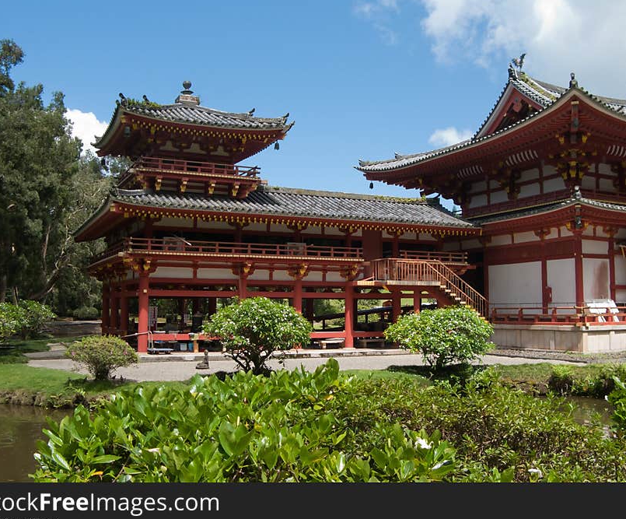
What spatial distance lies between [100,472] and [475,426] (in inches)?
163

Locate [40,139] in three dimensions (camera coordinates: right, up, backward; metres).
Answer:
(-16.54, 7.28, -35.01)

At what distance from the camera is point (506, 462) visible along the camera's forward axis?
230 inches

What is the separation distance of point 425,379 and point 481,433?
1092cm

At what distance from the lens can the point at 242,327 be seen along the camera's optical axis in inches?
645

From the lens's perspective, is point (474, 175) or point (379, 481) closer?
point (379, 481)

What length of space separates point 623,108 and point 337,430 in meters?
30.9

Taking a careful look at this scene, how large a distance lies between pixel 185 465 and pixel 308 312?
27.7 meters

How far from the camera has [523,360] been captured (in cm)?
2289

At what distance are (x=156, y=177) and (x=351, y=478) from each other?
2283 centimetres

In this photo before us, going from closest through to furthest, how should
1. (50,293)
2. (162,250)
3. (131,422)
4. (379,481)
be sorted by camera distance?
(379,481) → (131,422) → (162,250) → (50,293)

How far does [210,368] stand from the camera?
67.7 feet

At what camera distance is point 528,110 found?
1118 inches

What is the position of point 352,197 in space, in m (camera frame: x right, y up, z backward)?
(2.15, 3.37, -31.22)

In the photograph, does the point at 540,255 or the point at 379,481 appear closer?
the point at 379,481

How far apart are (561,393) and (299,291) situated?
12.0 m

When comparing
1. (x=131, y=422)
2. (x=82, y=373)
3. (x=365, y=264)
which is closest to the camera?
(x=131, y=422)

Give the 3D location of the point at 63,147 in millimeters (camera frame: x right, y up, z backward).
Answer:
(-16965, 7612, -39168)

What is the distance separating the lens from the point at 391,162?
36141mm

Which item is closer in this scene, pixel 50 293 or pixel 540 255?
pixel 540 255

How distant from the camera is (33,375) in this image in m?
18.3

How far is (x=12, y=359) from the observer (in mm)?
22241

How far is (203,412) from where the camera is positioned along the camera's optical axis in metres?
5.04
